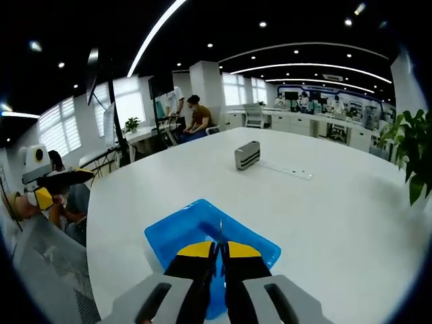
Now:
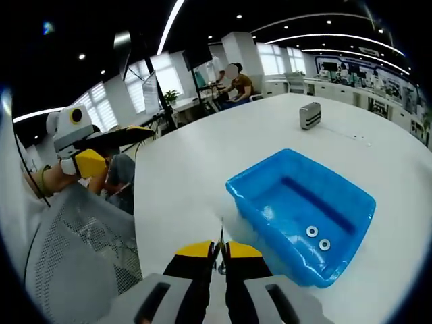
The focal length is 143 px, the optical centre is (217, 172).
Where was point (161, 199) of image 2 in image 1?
[107, 235]
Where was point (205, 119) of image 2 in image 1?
[156, 155]
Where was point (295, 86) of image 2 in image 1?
[253, 117]
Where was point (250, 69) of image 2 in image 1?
[210, 100]
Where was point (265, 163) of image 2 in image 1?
[181, 213]
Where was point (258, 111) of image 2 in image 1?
[202, 149]
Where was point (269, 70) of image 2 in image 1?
[231, 101]
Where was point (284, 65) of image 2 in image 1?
[246, 96]
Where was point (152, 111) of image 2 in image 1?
[109, 142]
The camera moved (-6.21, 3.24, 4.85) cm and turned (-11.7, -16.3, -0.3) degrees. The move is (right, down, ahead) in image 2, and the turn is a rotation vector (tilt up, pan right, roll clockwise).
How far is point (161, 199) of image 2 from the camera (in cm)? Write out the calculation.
Match in image 1: (107, 235)
Lens distortion: too large to triangulate
Depth by eye ≈ 27.0 cm
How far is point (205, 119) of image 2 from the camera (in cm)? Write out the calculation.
Match in image 1: (156, 155)
Lens distortion: too large to triangulate
Depth by eye ≈ 69.9 cm
